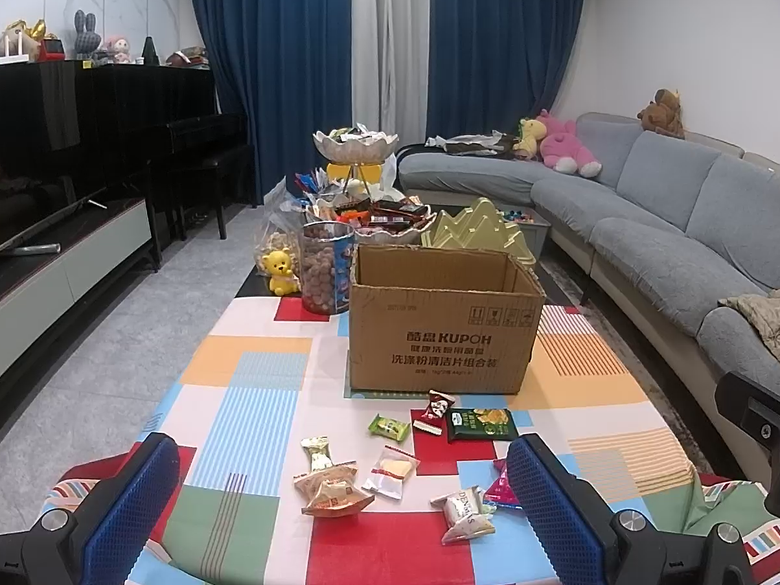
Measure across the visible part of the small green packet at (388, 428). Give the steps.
Physical span ≈ 4.8 cm
Endpoints: (370, 423), (408, 435)
Apparent span = √((408 - 370)² + (435 - 423)²) = 40 px
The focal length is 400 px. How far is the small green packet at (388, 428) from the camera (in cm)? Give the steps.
Distance = focal length · physical span / apparent span = 400 · 4.8 / 40 = 48.0 cm
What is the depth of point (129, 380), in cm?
118.0
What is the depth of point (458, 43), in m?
2.298
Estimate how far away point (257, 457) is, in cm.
43.3
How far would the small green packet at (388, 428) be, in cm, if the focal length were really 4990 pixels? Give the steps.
Distance = focal length · physical span / apparent span = 4990 · 4.8 / 40 = 598.8 cm
